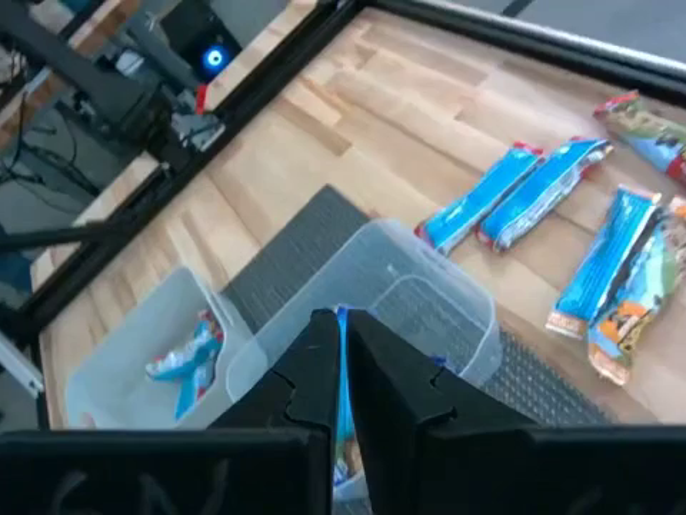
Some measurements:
The spot at pixel (485, 315) is how far from the camera? In centimeters, please. 32.3 centimeters
Taking depth into account, what's the distance between the spot at pixel (636, 130) and the spot at pixel (602, 25)? In centimeters, please. 148.9 centimeters
I need to know which is nearer the camera, the spot at pixel (636, 70) or the spot at pixel (602, 25). the spot at pixel (636, 70)
